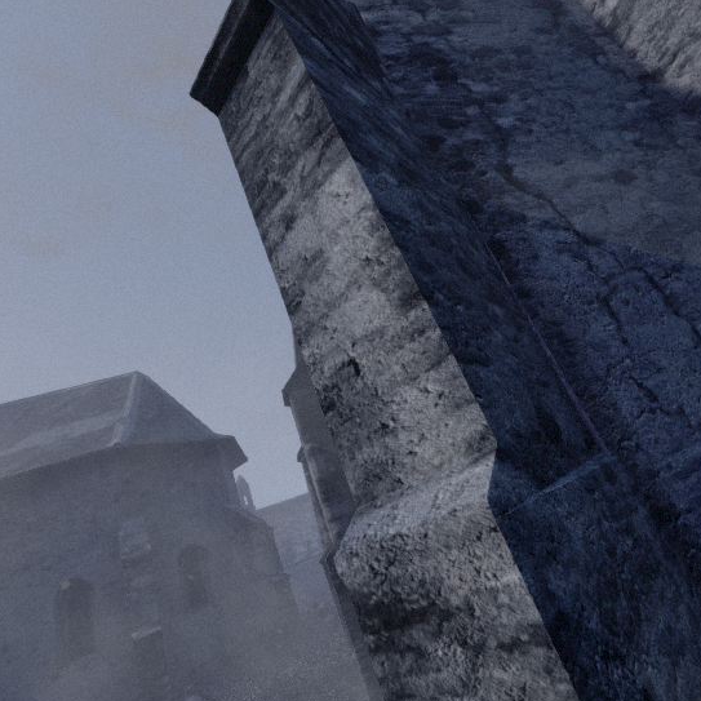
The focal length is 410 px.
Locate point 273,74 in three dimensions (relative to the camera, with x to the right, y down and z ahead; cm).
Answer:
(-37, -134, 208)

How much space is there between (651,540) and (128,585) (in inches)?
482

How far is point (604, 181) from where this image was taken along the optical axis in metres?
2.90

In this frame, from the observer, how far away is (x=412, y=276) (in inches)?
55.6

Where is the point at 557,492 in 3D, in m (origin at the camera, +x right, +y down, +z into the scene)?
(0.64, 0.44, 1.23)

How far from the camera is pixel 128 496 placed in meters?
12.4

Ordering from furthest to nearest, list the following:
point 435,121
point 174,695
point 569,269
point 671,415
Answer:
point 174,695 → point 435,121 → point 569,269 → point 671,415

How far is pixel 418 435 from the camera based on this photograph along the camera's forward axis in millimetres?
1332

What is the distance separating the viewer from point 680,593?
149cm

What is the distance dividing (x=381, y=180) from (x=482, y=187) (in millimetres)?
1269

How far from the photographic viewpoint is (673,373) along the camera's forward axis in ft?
7.18

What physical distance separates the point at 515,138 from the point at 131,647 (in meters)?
13.7

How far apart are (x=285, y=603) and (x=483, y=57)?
14187 mm

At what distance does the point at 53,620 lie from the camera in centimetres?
1077

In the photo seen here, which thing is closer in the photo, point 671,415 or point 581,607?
point 581,607

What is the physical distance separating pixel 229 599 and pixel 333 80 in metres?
14.3

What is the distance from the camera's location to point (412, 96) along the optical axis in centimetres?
311

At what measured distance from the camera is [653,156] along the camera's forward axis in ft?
10.1

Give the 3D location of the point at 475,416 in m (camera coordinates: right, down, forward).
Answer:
(0.38, 0.20, 1.21)

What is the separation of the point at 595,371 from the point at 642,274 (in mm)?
860

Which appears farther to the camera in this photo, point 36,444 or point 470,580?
point 36,444

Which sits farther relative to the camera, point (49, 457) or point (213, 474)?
point (213, 474)

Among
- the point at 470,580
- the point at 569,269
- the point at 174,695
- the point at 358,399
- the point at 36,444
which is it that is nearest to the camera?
the point at 470,580
